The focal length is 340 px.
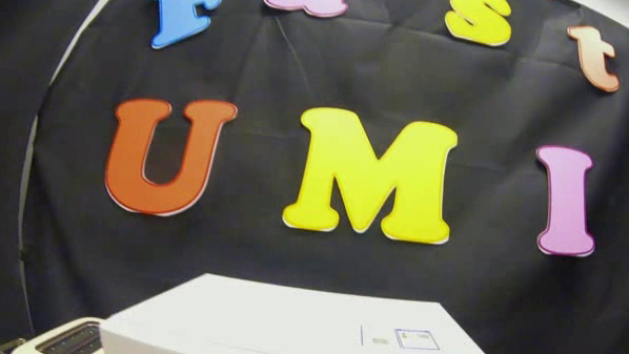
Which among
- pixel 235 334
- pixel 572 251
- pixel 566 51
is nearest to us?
pixel 235 334

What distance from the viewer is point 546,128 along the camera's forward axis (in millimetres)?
628

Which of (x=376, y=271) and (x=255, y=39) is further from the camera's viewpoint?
(x=255, y=39)

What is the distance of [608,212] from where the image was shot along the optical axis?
56.0 centimetres

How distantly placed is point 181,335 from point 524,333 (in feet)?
2.115

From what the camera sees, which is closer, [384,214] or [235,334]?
[235,334]

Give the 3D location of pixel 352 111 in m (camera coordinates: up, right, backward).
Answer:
(0.154, 0.074, -0.680)

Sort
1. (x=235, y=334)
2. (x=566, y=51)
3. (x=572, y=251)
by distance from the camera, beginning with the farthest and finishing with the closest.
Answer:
(x=566, y=51), (x=572, y=251), (x=235, y=334)

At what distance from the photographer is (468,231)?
58.9cm

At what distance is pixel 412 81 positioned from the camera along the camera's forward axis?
2.258 feet

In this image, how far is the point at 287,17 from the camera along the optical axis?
739 mm

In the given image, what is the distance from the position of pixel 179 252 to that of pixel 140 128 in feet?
1.052

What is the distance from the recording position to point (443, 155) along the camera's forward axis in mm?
638

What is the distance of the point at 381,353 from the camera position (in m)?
0.262

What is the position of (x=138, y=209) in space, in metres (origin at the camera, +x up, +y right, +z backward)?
(-0.057, -0.374, -0.640)

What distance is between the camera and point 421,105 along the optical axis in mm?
673

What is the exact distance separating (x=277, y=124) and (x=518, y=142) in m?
0.506

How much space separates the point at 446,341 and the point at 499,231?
0.366 meters

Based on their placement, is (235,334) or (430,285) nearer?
(235,334)

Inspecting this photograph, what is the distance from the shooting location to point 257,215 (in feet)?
2.096

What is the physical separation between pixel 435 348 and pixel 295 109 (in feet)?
1.847

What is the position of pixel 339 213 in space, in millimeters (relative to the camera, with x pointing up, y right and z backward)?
(-79, 46, -631)

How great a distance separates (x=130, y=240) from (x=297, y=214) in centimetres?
36.4
